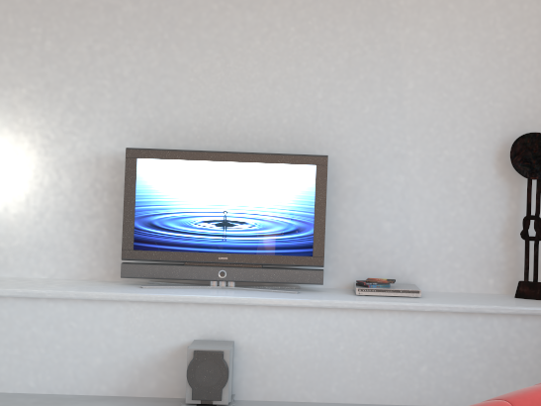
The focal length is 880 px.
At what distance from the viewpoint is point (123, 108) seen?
6.19 meters

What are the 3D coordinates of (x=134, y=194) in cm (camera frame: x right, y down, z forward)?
(-91, -6, 595)

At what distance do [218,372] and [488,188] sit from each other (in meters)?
2.30

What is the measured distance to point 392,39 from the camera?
6.09 metres

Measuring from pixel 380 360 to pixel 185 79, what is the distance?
7.69 feet

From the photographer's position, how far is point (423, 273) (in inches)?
241

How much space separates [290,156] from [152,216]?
1002 mm

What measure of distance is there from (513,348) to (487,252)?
822 mm

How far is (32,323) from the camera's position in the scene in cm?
564

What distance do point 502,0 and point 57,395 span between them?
397cm

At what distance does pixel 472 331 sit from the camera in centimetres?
551

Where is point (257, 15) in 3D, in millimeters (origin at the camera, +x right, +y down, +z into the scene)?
(-90, -1315, 6130)

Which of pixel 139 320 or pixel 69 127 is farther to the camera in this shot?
pixel 69 127

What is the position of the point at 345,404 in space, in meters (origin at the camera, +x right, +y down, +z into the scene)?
(0.47, 1.26, 5.53)

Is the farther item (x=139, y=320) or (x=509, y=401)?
(x=139, y=320)

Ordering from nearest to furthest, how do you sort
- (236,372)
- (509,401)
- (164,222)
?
(509,401) → (236,372) → (164,222)

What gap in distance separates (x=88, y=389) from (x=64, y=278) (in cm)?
92

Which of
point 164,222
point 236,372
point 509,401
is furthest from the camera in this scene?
point 164,222

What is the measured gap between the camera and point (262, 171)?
5.91 metres

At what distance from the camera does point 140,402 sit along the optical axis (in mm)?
5480

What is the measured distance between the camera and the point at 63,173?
6.21m

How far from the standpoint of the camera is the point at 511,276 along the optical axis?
609 centimetres
